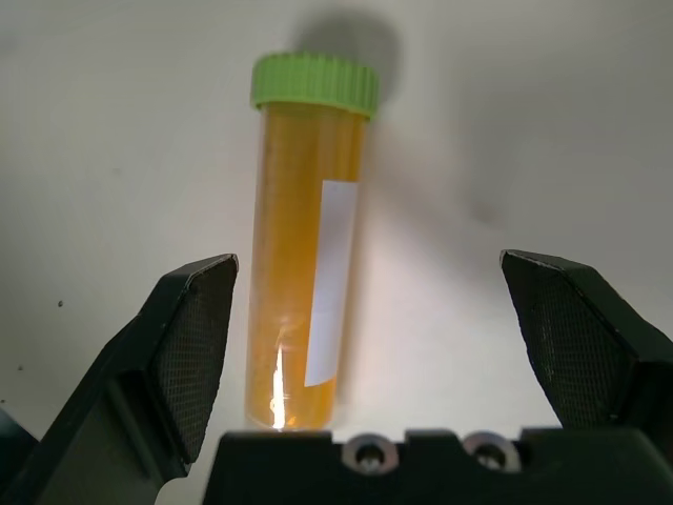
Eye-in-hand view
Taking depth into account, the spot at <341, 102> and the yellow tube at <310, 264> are 4.5 centimetres apart.
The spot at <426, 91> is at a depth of 12.3 centimetres.
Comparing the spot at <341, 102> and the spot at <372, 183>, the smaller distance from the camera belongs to the spot at <341, 102>.
